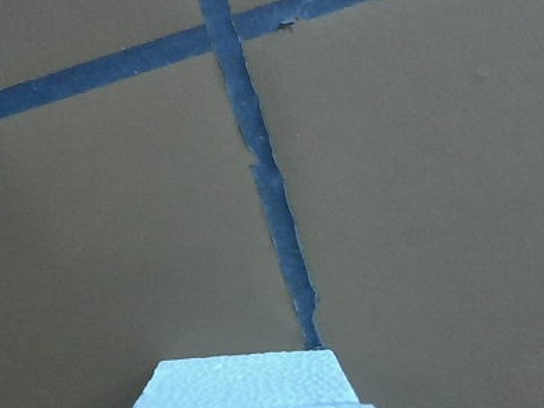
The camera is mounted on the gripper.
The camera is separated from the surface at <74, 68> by 22 cm.
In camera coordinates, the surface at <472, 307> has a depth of 23 cm.
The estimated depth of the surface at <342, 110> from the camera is 23 cm.
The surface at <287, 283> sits 23 cm from the camera.
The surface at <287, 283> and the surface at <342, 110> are 6 cm apart.
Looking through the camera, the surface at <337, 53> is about 23 cm away.
